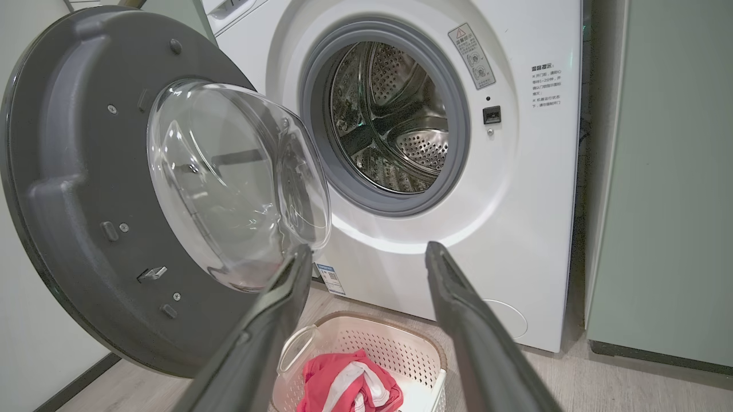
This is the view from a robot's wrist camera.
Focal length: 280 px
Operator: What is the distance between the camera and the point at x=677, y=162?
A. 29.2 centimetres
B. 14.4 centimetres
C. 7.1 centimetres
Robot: A
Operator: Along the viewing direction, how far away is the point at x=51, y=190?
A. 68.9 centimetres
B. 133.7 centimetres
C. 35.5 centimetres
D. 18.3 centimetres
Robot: D
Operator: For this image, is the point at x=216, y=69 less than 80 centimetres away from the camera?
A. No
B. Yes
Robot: B
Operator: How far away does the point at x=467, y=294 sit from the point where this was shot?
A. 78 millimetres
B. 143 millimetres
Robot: A
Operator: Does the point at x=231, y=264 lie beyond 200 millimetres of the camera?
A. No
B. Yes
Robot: B
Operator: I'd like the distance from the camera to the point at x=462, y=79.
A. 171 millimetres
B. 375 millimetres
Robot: B
